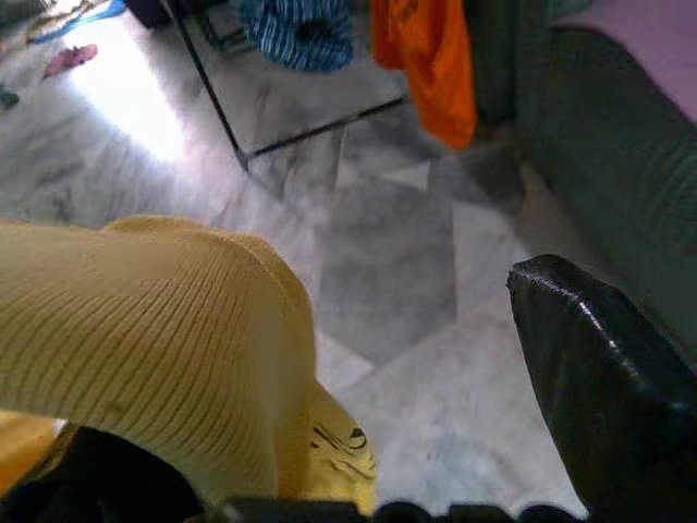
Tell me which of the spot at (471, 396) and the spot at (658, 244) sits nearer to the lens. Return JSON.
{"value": "spot at (658, 244)"}

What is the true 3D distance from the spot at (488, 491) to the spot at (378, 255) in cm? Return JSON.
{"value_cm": 48.9}

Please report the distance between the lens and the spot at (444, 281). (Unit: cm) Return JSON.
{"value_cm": 90.0}

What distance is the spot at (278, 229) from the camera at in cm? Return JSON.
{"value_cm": 108.2}

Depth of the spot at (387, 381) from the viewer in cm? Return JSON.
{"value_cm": 81.8}

